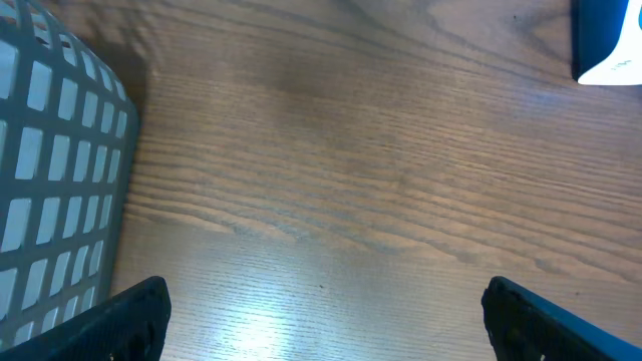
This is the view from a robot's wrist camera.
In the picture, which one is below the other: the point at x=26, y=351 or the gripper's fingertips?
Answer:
the point at x=26, y=351
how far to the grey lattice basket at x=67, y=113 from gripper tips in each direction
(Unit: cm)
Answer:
14.9 to the left, 2.5 up and 11.5 forward
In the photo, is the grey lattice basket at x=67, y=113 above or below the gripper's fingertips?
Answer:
above
